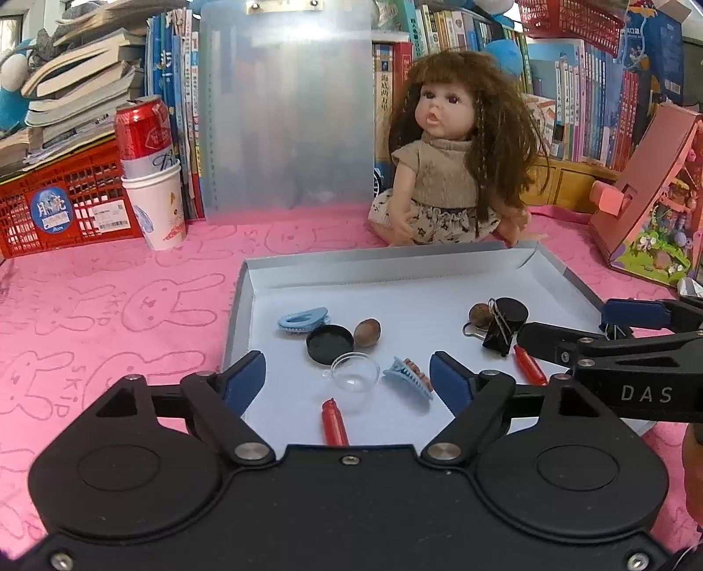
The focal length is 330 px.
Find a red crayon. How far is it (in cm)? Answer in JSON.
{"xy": [335, 422], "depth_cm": 17.2}
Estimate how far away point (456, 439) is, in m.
0.063
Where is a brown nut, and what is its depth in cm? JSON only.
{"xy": [367, 333], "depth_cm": 22.5}
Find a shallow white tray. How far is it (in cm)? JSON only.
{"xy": [444, 268], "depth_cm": 30.2}
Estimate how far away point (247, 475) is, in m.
0.052
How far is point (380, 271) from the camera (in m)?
0.292
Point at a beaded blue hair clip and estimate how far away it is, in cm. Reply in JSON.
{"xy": [410, 377], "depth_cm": 19.7}
